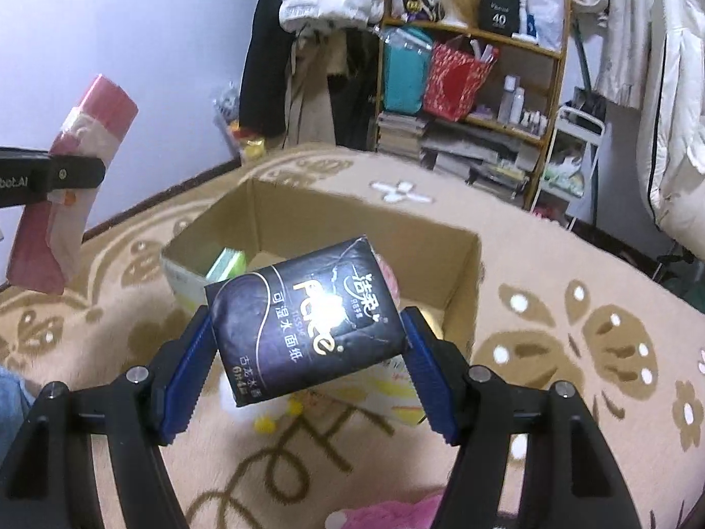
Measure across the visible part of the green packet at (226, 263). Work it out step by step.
True size ≈ 3.9 cm
Opposite edges: (209, 269), (245, 258)
Size in the image = √((245 - 209)² + (269 - 258)²) = 38 px
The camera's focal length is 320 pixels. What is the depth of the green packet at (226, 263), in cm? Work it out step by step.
Distance from the camera = focal length · true size / size in the image = 320 · 3.9 / 38 = 32.8 cm
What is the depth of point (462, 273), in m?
0.277
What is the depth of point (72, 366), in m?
0.245
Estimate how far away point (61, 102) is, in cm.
76.8
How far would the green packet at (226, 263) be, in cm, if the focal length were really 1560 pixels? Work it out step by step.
Distance from the camera = focal length · true size / size in the image = 1560 · 3.9 / 38 = 160.1 cm
